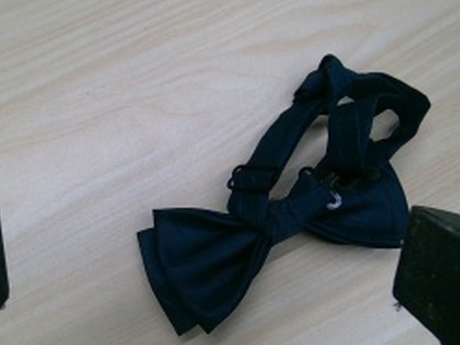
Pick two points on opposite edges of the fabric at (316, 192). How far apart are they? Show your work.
True size ≈ 14.7 cm
Edge pixels: (173, 323), (423, 95)
Apparent size = sqrt((423 - 173)^2 + (323 - 95)^2) = 338 px
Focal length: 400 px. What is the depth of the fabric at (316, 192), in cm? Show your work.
Distance = focal length * true size / apparent size = 400 * 14.7 / 338 = 17.4 cm
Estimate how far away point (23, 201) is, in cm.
19.3
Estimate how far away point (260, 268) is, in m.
0.171
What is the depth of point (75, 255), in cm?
18.5
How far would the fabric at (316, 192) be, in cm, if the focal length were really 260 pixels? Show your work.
Distance = focal length * true size / apparent size = 260 * 14.7 / 338 = 11.3 cm
